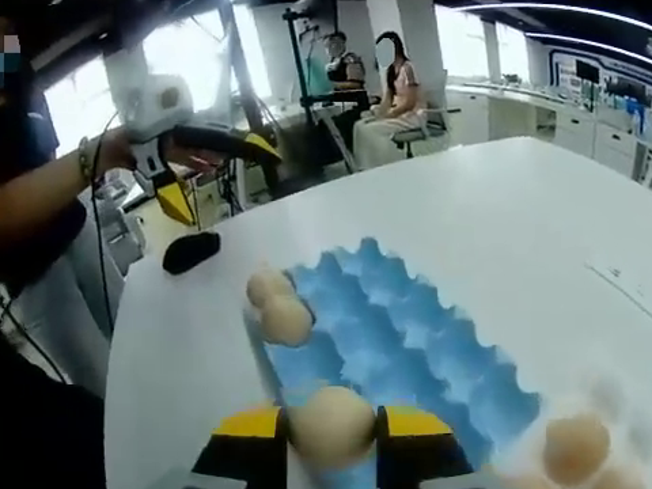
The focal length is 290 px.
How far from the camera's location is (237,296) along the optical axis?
315 millimetres

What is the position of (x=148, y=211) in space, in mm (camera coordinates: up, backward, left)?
(479, -3148, 2256)

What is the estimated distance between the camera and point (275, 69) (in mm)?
3646

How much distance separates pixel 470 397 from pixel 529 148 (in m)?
0.793

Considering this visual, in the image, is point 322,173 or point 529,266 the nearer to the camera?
point 529,266

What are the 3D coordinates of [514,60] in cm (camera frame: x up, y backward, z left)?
(421.5, -430.1, -403.0)

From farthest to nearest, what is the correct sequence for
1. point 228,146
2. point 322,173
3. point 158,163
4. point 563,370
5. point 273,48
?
point 273,48 → point 322,173 → point 228,146 → point 158,163 → point 563,370

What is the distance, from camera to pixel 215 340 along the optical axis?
10.29 inches

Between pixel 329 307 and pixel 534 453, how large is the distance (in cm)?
19.2

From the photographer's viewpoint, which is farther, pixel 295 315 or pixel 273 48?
pixel 273 48

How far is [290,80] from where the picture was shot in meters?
3.771

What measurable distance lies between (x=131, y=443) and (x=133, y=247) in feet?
4.531

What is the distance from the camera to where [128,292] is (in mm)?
370

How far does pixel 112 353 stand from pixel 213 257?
0.673ft

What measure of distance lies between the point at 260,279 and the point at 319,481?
176 millimetres

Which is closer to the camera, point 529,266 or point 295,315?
point 295,315

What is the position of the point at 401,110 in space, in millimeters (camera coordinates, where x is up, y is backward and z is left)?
(1006, -1914, -546)

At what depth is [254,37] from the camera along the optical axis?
3324 millimetres

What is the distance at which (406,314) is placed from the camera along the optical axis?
8.59 inches

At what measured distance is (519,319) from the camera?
8.36 inches

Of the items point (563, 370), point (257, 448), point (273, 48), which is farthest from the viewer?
point (273, 48)

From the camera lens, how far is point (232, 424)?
0.266 feet

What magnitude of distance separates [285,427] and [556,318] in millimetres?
260
